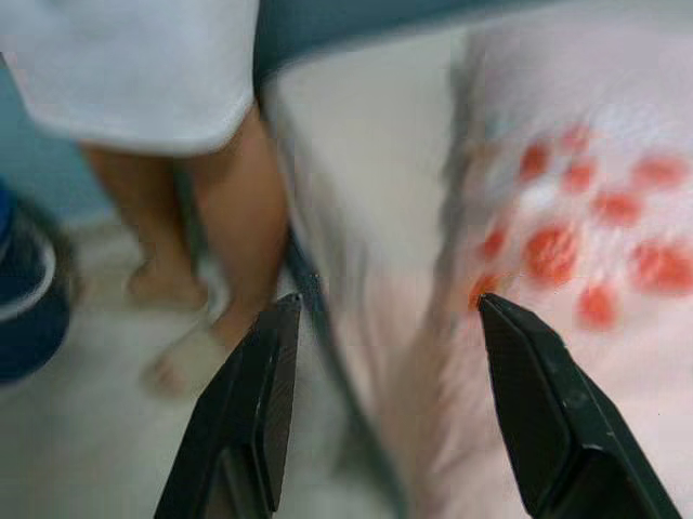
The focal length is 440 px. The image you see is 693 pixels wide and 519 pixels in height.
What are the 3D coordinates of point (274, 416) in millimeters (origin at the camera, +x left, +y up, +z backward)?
(13, -30, -80)

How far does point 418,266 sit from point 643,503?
373mm

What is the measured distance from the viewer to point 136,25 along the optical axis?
31.5 cm

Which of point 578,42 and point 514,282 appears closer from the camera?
point 514,282

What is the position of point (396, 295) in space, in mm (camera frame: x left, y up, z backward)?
(-48, -40, -433)

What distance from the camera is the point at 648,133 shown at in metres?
0.318

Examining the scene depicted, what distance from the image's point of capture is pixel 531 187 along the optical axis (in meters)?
0.317

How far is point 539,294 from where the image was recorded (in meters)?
0.266

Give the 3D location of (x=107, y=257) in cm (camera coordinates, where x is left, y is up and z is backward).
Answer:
(48.6, -0.6, -88.2)

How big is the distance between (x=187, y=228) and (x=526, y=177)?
0.625 m

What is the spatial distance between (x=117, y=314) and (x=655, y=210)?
86.4 centimetres

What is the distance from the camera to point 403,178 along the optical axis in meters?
0.513

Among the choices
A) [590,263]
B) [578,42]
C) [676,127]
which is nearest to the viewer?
[590,263]

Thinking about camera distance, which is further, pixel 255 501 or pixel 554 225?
pixel 554 225

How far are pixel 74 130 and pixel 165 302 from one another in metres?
0.497

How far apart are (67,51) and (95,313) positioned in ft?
2.058

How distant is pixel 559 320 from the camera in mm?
250

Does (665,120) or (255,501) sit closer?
(255,501)

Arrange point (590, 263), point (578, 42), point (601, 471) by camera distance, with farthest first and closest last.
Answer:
point (578, 42)
point (590, 263)
point (601, 471)

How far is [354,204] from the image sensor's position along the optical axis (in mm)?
492

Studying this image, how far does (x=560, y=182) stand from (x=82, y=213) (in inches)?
34.96

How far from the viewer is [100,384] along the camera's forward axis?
0.791 metres

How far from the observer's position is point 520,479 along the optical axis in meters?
0.086
